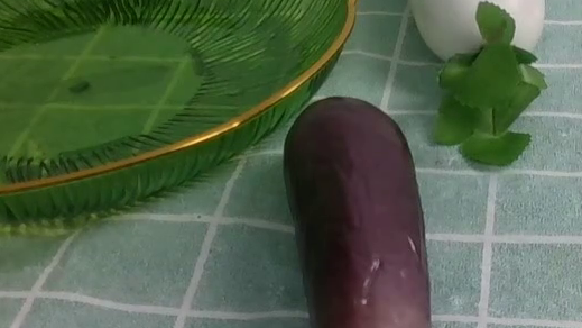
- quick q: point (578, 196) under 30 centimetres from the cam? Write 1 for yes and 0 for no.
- 0
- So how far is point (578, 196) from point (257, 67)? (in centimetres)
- That's roughly 16.0 centimetres.
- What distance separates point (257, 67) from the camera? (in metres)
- Looks like 0.449 metres.
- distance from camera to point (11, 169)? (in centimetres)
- I'd say 41.5 centimetres.
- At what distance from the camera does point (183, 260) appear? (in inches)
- Around 13.9 inches.
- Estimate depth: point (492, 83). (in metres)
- Approximately 0.380 metres.
